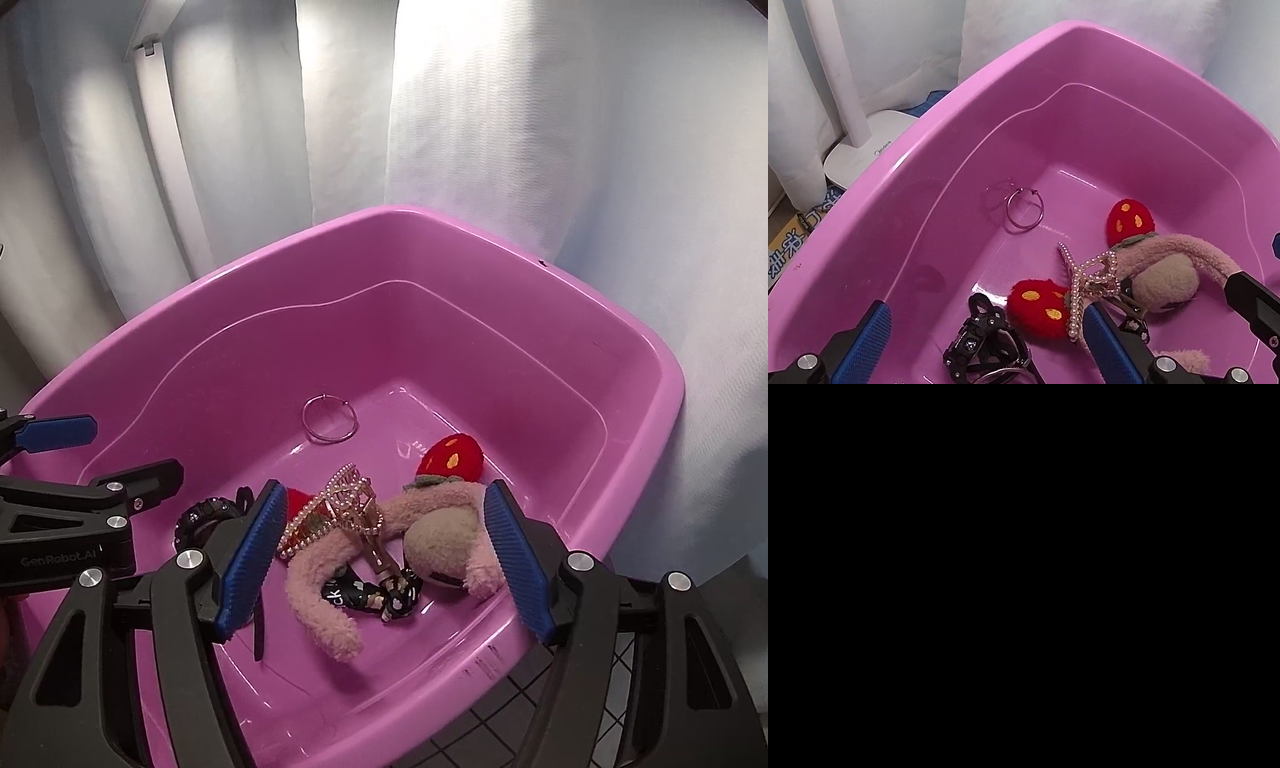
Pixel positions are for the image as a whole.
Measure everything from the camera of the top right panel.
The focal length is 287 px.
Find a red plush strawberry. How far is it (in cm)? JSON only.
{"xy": [1039, 306], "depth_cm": 23.4}
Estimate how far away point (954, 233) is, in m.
0.197
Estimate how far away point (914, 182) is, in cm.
12.9
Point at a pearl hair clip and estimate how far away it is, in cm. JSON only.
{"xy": [1090, 278], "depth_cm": 22.8}
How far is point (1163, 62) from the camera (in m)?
0.185
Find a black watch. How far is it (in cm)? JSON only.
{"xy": [976, 339], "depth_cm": 20.8}
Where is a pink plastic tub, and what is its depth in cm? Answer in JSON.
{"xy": [913, 177], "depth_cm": 12.6}
